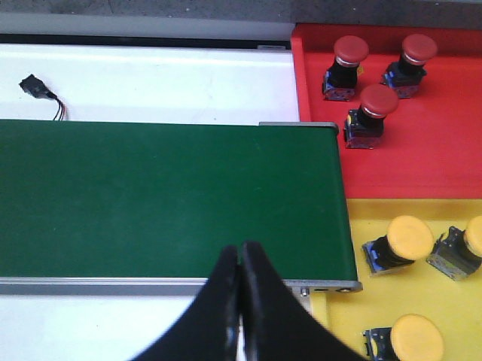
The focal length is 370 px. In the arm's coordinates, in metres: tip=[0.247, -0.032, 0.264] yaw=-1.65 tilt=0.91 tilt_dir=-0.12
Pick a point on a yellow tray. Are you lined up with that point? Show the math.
Yellow tray: pixel (445, 315)
Where the gripper would land if lowered vertically: (234, 354)
Gap right in the picture ≈ 0.198 m
Gap up in the picture ≈ 0.031 m
Picture right, in the arm's axes = (cos(yaw), sin(yaw)) = (cos(-1.65), sin(-1.65)) = (-0.079, -0.997)
Picture up, in the arm's axes = (-sin(yaw), cos(yaw)) = (0.997, -0.079)
Move = gap right · picture right + gap up · picture up = 0.198 · (-0.079, -0.997) + 0.031 · (0.997, -0.079) = (0.015, -0.200) m
Goal = tip + move = (0.247, -0.032) + (0.015, -0.200) = (0.262, -0.232) m
Length of the move = √(0.015² + (-0.200)²) = 0.201 m
Lined up (within 0.02 m)? 0.201 ≥ 0.02, so no
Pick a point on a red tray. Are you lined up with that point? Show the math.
Red tray: pixel (437, 158)
Where the gripper would land if lowered vertically: (234, 354)
Gap right in the picture ≈ 0.235 m
Gap up in the picture ≈ 0.200 m
Picture right, in the arm's axes = (cos(yaw), sin(yaw)) = (cos(-1.65), sin(-1.65)) = (-0.079, -0.997)
Picture up, in the arm's axes = (-sin(yaw), cos(yaw)) = (0.997, -0.079)
Move = gap right · picture right + gap up · picture up = 0.235 · (-0.079, -0.997) + 0.200 · (0.997, -0.079) = (0.181, -0.250) m
Goal = tip + move = (0.247, -0.032) + (0.181, -0.250) = (0.428, -0.282) m
Length of the move = √(0.181² + (-0.250)²) = 0.309 m
Lined up (within 0.02 m)? 0.309 ≥ 0.02, so no
